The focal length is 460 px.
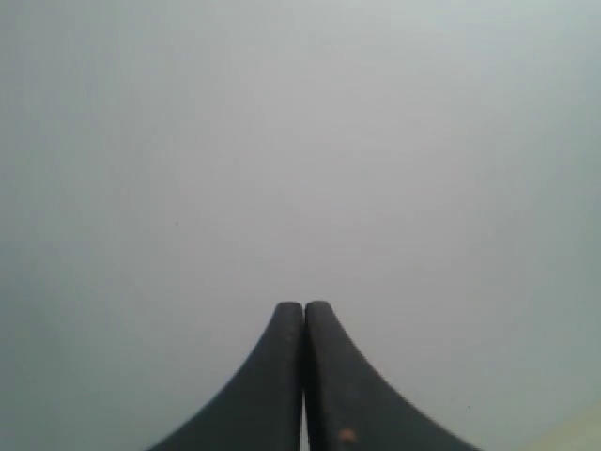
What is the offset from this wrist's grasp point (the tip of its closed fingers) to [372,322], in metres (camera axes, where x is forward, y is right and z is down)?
(0.451, 0.089, 0.109)

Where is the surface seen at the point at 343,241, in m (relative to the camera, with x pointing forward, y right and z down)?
(0.558, 0.053, 0.043)

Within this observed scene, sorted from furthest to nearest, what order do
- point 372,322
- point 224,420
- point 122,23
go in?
point 372,322 > point 122,23 > point 224,420

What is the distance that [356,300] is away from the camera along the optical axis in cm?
56.6

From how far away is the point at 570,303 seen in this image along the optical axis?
0.599 metres

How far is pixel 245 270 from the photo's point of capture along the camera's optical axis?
21.55 inches

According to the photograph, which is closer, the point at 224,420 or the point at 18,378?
the point at 224,420

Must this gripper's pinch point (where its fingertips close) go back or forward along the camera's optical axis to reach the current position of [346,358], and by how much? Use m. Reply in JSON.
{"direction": "back", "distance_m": 0.032}

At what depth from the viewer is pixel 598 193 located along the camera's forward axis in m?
0.590

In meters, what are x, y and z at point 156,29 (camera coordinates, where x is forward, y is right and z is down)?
(0.510, -0.156, -0.193)

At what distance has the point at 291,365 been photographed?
0.087 meters

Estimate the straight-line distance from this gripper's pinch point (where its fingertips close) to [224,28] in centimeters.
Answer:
46.8

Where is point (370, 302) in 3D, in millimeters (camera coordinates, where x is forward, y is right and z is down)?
(568, 88, 117)

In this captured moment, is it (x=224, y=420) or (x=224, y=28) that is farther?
(x=224, y=28)

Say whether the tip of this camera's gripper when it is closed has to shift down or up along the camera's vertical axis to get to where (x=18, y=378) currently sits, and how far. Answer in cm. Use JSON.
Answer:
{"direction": "down", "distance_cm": 16.1}

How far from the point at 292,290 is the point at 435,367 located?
0.208 metres

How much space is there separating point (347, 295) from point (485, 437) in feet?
0.861

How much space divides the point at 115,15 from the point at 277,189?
25.7 cm

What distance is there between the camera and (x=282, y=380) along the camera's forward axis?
0.080 metres

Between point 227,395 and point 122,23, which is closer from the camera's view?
point 227,395

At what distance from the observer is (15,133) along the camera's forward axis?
1.656 feet

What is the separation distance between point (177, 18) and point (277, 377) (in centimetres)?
50.7

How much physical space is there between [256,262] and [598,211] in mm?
436

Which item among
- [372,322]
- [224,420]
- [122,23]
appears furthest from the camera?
[372,322]

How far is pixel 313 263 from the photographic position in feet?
1.824

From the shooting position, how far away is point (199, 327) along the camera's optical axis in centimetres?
54.7

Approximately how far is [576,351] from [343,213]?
359 mm
